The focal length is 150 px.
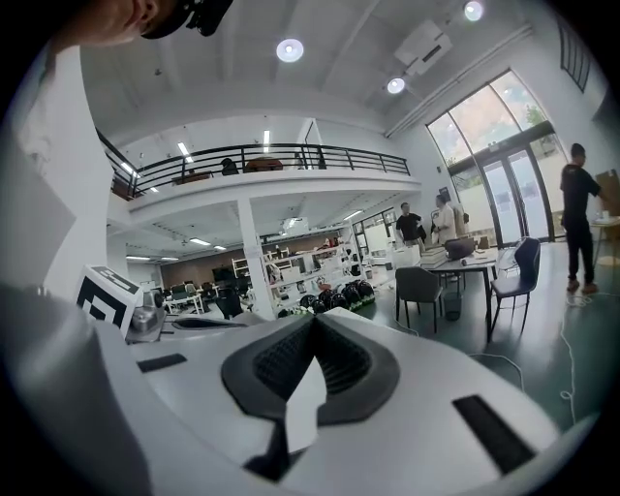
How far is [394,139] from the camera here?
445.0cm

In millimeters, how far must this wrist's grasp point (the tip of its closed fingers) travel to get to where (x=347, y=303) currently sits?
2422

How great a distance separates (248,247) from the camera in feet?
7.80

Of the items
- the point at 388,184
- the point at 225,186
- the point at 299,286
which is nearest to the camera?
the point at 225,186

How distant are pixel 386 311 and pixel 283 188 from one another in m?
2.81

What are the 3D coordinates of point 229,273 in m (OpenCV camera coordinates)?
(-4.325, 1.462, 6.763)

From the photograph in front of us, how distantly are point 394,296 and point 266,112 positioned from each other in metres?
5.33

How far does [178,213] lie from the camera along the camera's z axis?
2.21m

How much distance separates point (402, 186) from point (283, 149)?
11.459ft

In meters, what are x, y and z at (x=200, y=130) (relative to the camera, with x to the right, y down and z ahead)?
(-3.911, -3.938, 3.466)

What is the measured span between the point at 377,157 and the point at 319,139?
6.248 ft

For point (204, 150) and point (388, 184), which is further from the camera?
point (388, 184)

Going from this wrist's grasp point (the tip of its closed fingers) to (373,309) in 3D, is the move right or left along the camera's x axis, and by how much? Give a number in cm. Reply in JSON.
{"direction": "right", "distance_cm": 100.9}

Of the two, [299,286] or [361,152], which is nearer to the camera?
[299,286]

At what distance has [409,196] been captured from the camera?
461.1 cm

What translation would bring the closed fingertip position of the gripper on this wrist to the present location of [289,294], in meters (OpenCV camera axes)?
(-0.539, 1.043, 2.973)

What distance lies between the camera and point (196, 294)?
15.816 ft

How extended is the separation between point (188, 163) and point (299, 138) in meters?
4.06

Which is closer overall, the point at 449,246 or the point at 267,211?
the point at 449,246

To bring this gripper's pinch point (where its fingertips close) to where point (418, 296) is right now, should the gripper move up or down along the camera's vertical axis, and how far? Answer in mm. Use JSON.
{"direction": "down", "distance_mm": 483}

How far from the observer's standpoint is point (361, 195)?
4498mm

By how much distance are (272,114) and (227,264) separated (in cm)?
678.2

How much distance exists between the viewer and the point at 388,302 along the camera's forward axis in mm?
2338

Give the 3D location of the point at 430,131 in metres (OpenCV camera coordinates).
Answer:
(3.754, -3.672, 3.229)

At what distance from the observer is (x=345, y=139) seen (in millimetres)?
3840

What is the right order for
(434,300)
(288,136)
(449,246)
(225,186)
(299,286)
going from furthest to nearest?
(288,136)
(299,286)
(225,186)
(449,246)
(434,300)

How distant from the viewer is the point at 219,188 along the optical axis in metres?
2.28
